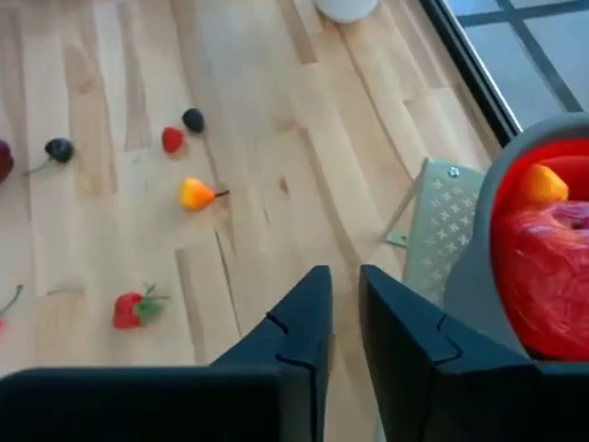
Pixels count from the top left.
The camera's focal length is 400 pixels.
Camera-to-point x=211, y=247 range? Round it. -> Roughly 16 in.
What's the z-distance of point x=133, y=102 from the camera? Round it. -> That's 19 in.
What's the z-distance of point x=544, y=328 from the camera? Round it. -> Maybe 7 in.
